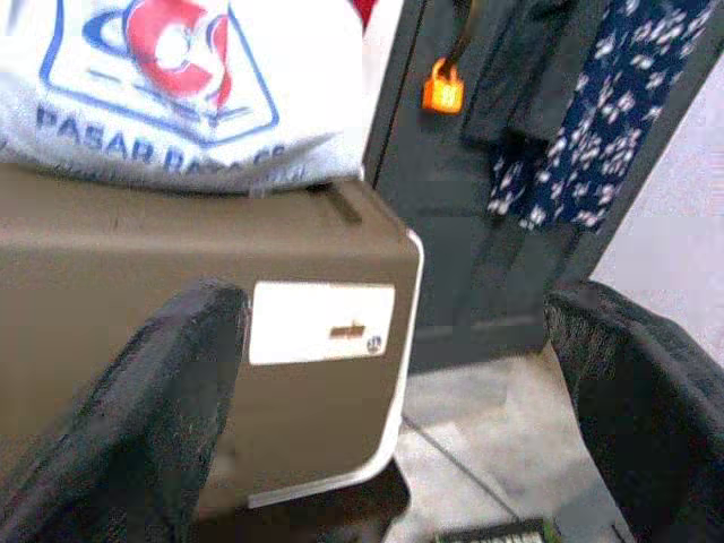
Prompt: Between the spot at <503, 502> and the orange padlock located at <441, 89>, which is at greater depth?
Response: The spot at <503, 502>

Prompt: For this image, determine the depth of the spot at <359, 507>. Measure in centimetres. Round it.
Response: 46cm

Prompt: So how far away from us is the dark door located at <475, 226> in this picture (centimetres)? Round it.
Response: 101cm

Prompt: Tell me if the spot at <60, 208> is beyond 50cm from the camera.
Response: No

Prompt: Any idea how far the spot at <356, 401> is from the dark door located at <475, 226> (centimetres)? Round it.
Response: 74cm

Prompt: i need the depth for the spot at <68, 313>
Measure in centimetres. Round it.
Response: 24cm

